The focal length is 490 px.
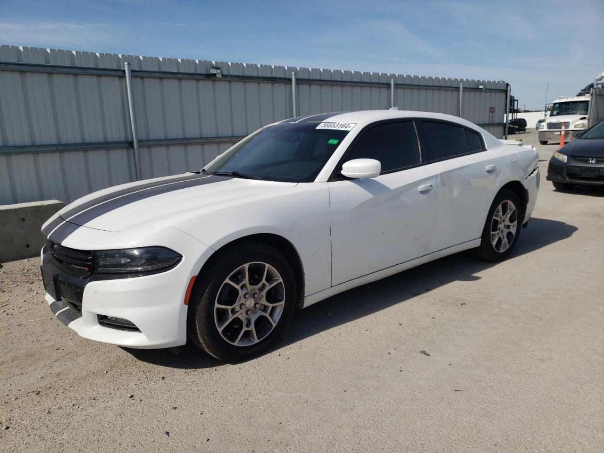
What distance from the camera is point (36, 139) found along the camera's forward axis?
668 centimetres

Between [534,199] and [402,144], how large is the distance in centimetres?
222

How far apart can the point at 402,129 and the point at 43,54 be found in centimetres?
510

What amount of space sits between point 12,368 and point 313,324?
215 centimetres

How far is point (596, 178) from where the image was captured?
346 inches

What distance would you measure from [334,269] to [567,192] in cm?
786

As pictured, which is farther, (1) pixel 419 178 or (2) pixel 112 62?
(2) pixel 112 62

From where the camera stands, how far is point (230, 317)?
318 centimetres

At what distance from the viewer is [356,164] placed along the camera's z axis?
11.9ft

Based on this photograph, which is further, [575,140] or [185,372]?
[575,140]

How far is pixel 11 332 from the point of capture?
3941 millimetres

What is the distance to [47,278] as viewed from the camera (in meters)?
3.37

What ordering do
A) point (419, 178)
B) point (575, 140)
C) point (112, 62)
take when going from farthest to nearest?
point (575, 140) > point (112, 62) > point (419, 178)

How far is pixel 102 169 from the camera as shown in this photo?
7297 millimetres

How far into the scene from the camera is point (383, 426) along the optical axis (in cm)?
256

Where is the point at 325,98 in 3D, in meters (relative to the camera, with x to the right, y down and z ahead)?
(0.48, -2.62, 9.98)

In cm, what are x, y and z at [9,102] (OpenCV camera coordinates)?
(-384, -163, 642)

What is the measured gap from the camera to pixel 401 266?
13.8ft

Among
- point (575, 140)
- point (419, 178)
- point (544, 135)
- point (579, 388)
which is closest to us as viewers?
point (579, 388)

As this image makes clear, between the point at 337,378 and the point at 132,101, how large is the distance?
232 inches

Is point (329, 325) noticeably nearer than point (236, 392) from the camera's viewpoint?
No

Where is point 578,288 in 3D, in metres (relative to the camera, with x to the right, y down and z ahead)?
(2.54, 0.57, 4.49)

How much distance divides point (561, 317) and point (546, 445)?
1.78 m
